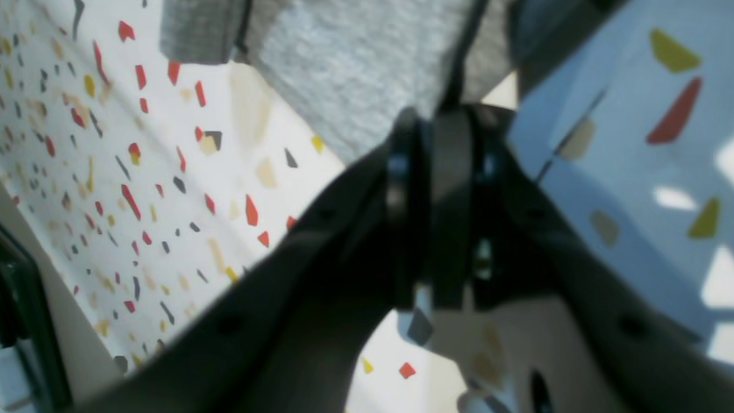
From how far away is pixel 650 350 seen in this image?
57mm

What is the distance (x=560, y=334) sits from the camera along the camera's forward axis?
69 mm

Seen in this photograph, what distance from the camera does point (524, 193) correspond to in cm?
8.7

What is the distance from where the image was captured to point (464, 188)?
86 millimetres

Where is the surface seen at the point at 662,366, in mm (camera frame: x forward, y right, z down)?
(55, 36, 20)

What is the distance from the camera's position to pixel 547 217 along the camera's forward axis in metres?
0.081

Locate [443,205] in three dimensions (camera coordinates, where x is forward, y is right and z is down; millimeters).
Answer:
(87, 14, 0)

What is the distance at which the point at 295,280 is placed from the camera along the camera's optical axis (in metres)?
0.074

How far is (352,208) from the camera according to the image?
3.51 inches

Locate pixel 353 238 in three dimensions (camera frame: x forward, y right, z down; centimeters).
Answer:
(8.5, -0.2, 0.5)

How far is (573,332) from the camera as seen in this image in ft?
0.209

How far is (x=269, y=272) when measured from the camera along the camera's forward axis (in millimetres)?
75
